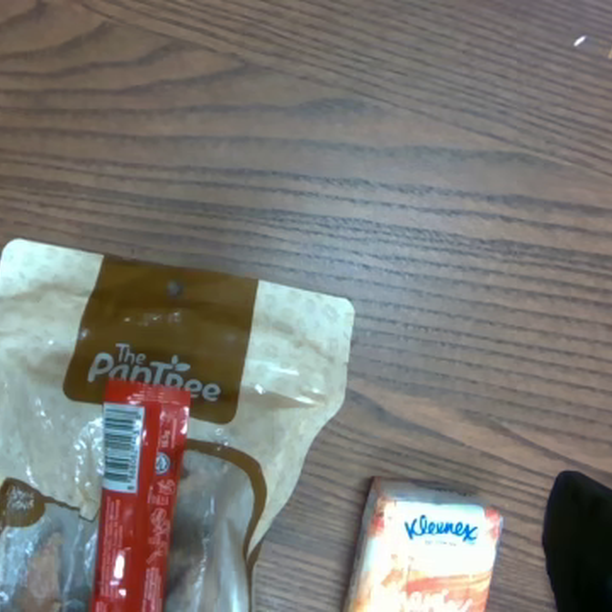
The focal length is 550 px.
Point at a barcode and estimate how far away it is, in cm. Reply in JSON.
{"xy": [121, 415], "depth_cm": 21.2}
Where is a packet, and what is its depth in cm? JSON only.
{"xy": [432, 532], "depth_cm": 22.3}
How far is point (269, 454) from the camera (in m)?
0.226
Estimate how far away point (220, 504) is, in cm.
22.2
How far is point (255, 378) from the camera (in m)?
0.226
